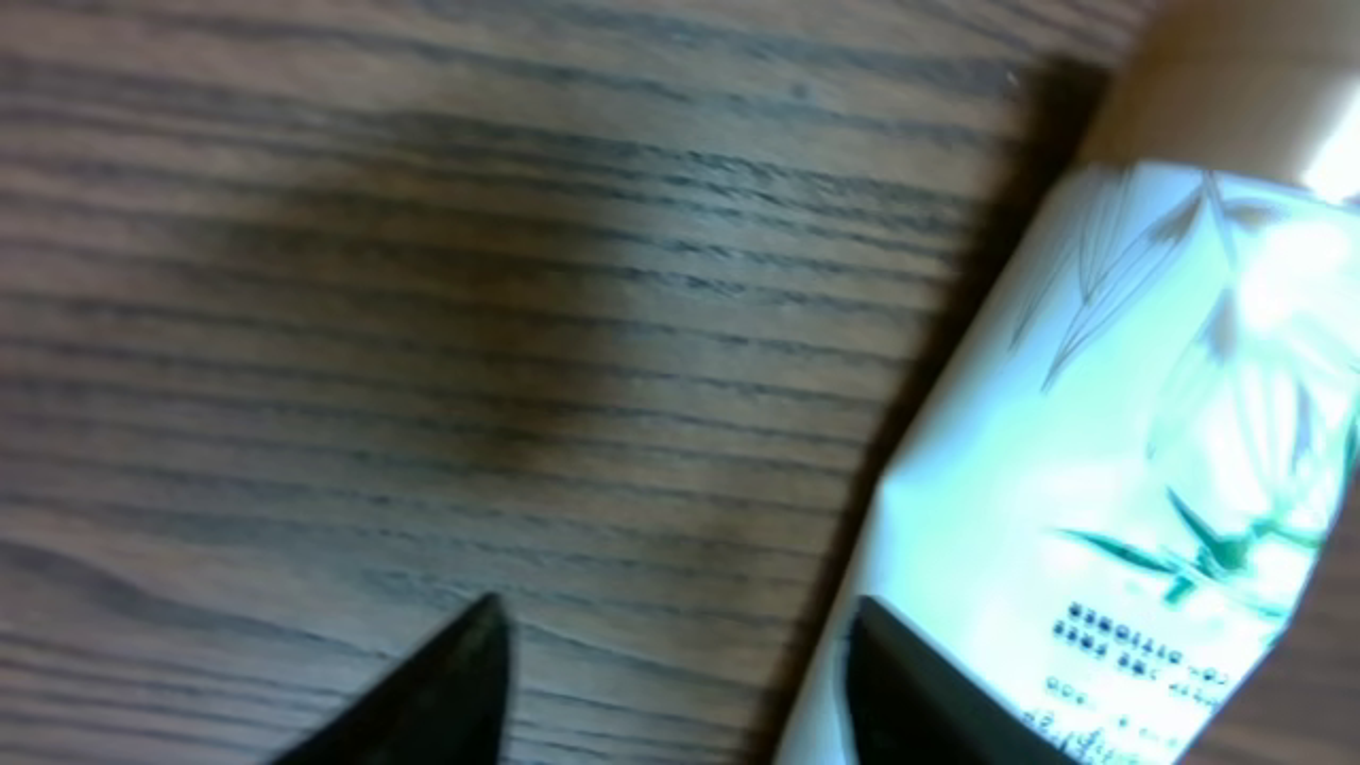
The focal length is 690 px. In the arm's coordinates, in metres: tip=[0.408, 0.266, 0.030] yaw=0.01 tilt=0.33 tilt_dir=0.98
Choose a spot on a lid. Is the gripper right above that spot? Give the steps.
Lid: at (1235, 96)
Spot straight below the gripper: (638, 538)
Offset right in the image ≈ 0.086 m
Offset up in the image ≈ 0.075 m
Image right, in the arm's axes = (cos(yaw), sin(yaw)) = (cos(0.01), sin(0.01)) = (1.000, 0.010)
Image up, in the arm's axes = (-sin(yaw), cos(yaw)) = (-0.010, 1.000)
Move = offset right * image right + offset up * image up = 0.086 * (1.000, 0.010) + 0.075 * (-0.010, 1.000) = (0.085, 0.076) m
Goal = tip + move = (0.408, 0.266) + (0.085, 0.076) = (0.493, 0.342) m
Length of the move = sqrt(0.085^2 + 0.076^2) = 0.114 m
Lined up (within 0.02 m)? 0.114 >= 0.02, so no
